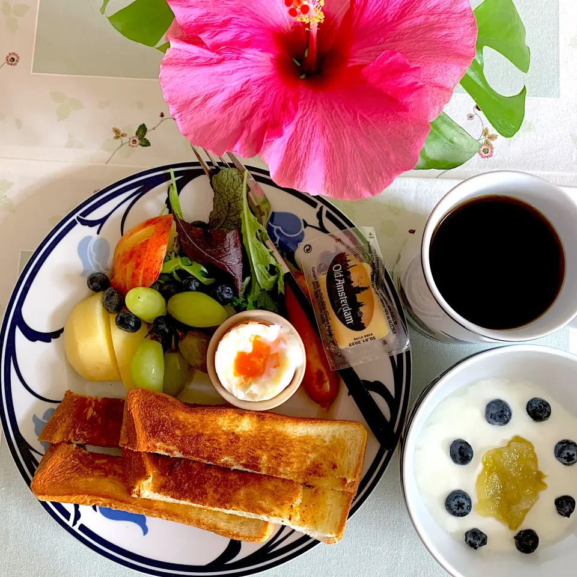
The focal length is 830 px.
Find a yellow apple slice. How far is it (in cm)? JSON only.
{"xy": [91, 341], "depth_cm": 47.0}
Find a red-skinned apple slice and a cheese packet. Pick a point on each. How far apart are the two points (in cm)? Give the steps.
Red-skinned apple slice: at (141, 253), depth ~ 46.8 cm
Cheese packet: at (353, 299), depth ~ 47.1 cm
Difference across the image ~ 12.3 cm
Depth difference = 47.1 - 46.8 = 0.3 cm
Distance = sqrt(difference across the image**2 + depth difference**2) = sqrt(12.3**2 + 0.3**2) = 12.3 cm
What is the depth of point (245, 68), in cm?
35.3
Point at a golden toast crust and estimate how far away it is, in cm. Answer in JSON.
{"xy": [246, 439], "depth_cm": 46.9}
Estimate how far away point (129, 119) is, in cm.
50.7
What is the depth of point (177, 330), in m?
0.483
